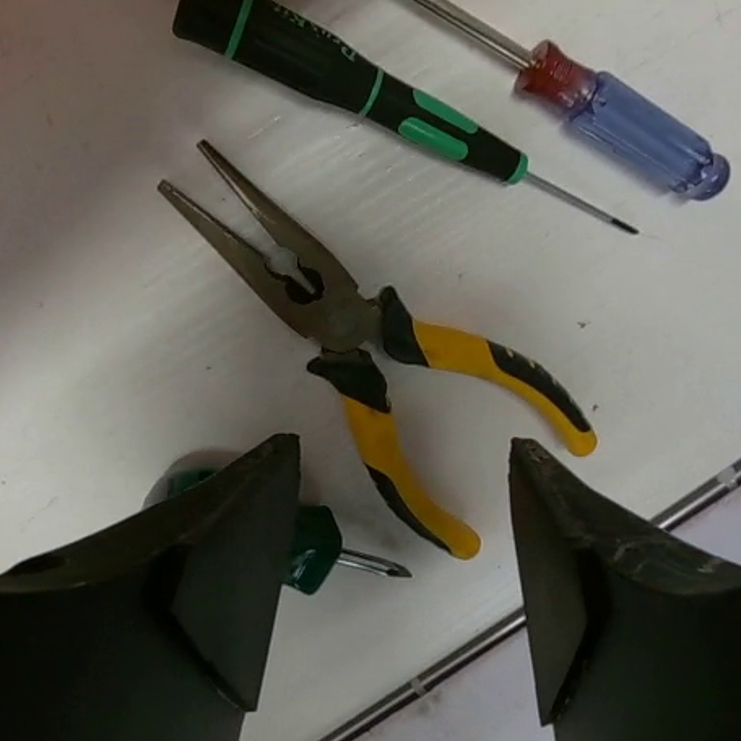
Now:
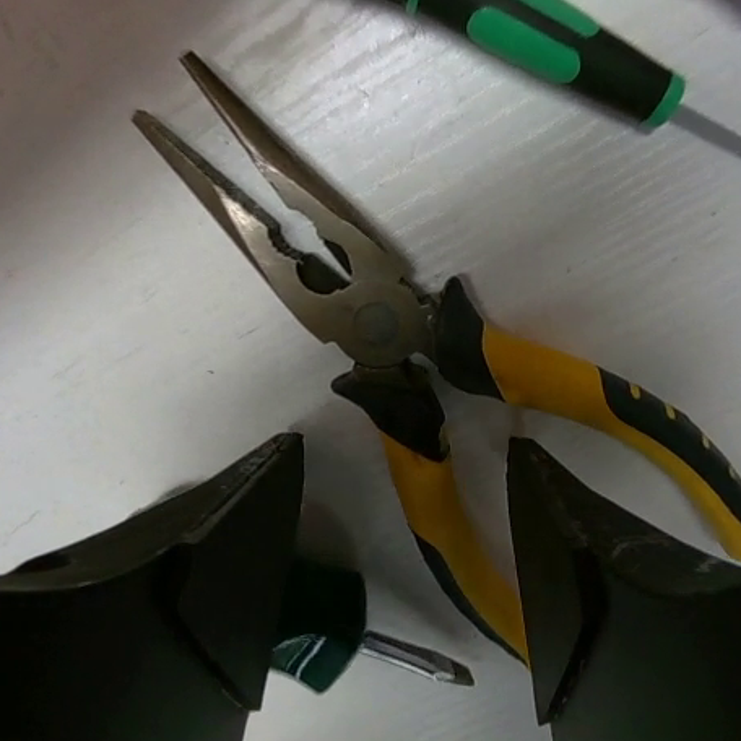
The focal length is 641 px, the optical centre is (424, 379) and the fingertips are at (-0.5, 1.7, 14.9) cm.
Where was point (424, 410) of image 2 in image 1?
[376, 379]
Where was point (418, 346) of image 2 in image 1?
[369, 335]
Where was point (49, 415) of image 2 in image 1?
[68, 416]
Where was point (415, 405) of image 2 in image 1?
[369, 375]
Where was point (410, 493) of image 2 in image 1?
[367, 437]
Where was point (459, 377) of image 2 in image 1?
[399, 354]
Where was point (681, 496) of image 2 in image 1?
[539, 417]
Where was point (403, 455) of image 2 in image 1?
[361, 411]
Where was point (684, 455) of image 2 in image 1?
[543, 391]
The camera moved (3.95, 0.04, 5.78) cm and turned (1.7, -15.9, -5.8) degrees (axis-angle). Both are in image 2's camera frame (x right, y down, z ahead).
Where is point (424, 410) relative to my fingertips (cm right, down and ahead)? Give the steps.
Same point in image 1: (376, 379)
Lens distortion: small
Without the rotation = (376, 379) rotated by (-1.7, 15.9, 5.8) degrees = (555, 403)
Shift in x = 555 - 424 = 131 px
Pixels from centre = 555 - 424 = 131 px
Depth = (focal length · move right - pixels from centre · move ahead) / shift = (641 · 3.95 - 131 · 5.78) / 131 = (2531.95 - 757.18) / 131 = 1774.77 / 131 = 13.5 cm
Right of the camera = (x - centre x) · depth / focal length = (424 - 424) · 13.5 / 641 = 0.0 cm
Down from the camera = (y - centre y) · depth / focal length = (410 - 379) · 13.5 / 641 = 0.7 cm
From the fingertips = (right, down, depth) - fingertips = (0.0, 0.7, 13.5) - (-0.5, 1.7, 14.9) = (0.5, -1.0, -1.4) cm
Is that point where the fingertips would close? maybe
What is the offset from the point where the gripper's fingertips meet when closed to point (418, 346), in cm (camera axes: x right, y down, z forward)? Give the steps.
Same point in image 1: (369, 335)
Lens distortion: small
Without the rotation = (369, 335) rotated by (-1.7, 15.9, 5.8) degrees = (552, 357)
Shift in x = 552 - 418 = 134 px
Pixels from centre = 552 - 424 = 128 px
Depth = (focal length · move right - pixels from centre · move ahead) / shift = (641 · 3.95 - 128 · 5.78) / 134 = (2531.95 - 739.84) / 134 = 1792.11 / 134 = 13.4 cm
Right of the camera = (x - centre x) · depth / focal length = (418 - 424) · 13.4 / 641 = -0.1 cm
Down from the camera = (y - centre y) · depth / focal length = (346 - 379) · 13.4 / 641 = -0.7 cm
From the fingertips = (right, down, depth) - fingertips = (-0.1, -0.7, 13.4) - (-0.5, 1.7, 14.9) = (0.4, -2.4, -1.5) cm
Is that point where the fingertips would close? no
